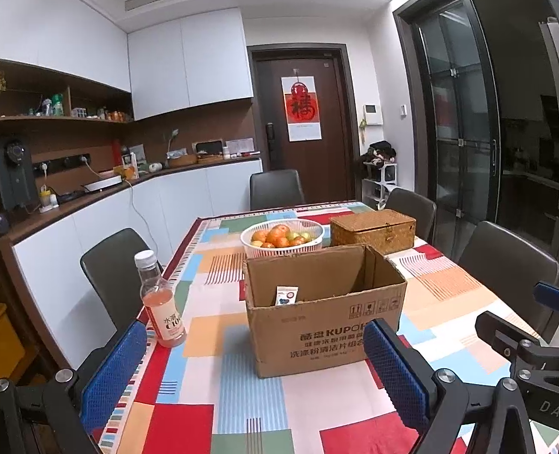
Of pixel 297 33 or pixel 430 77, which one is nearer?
pixel 430 77

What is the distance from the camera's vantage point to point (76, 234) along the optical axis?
0.92 m

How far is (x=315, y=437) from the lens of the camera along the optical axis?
0.26 m

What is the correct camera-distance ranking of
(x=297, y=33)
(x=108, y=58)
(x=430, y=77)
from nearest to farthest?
(x=108, y=58)
(x=430, y=77)
(x=297, y=33)

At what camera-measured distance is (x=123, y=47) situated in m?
1.54

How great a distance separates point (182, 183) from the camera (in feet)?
6.80

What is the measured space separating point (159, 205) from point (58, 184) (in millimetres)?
888

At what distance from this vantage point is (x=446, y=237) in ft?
5.97

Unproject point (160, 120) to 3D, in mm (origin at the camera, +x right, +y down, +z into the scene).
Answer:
(-1078, -1009, 2133)

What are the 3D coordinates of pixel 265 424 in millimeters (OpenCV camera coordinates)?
(-13, 272, 290)

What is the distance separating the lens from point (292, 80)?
234.9cm

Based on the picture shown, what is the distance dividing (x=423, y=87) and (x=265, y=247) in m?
1.94

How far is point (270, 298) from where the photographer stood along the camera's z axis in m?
0.48

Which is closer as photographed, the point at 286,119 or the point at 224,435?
the point at 224,435

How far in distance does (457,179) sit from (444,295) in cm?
149.3

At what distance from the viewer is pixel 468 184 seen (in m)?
1.47

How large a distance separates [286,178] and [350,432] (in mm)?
1794

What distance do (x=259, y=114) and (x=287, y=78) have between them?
536mm

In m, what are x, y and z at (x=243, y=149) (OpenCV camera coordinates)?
(-0.309, -0.702, 2.286)

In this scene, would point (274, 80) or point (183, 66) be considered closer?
point (183, 66)

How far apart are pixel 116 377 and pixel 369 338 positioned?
107mm

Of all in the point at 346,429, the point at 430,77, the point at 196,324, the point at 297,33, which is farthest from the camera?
the point at 297,33

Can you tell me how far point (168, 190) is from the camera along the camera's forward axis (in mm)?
2071
